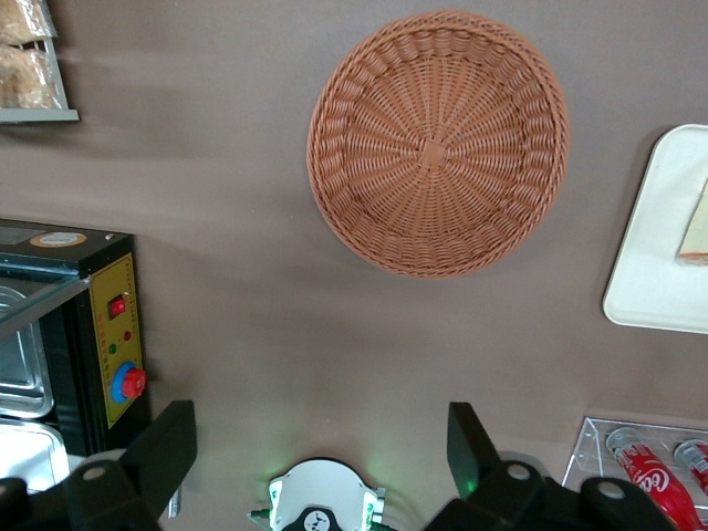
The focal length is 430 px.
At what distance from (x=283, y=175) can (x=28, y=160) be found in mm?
349

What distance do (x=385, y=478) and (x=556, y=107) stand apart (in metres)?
0.619

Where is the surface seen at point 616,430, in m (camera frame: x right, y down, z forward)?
(0.402, 0.247, 0.659)

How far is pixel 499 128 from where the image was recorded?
0.508 m

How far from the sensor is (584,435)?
26.41 inches

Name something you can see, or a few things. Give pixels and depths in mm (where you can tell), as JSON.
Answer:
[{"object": "tray", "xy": [654, 266], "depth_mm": 568}, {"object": "empty basket", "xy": [437, 141], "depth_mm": 519}, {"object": "sandwich", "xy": [695, 221]}]

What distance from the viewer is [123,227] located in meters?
0.600

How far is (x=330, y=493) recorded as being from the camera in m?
0.661

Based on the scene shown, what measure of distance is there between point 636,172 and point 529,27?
0.725ft

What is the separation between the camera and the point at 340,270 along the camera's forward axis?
0.602 meters

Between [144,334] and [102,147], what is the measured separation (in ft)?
0.915

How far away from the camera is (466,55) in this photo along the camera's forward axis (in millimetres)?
479

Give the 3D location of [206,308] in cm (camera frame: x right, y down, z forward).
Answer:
(-22.4, 5.5, 63.7)

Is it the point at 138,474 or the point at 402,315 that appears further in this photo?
the point at 402,315

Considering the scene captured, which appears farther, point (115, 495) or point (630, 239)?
point (630, 239)

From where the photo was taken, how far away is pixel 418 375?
655 mm

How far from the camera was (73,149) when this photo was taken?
1.856 ft

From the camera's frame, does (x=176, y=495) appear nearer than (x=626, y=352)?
No
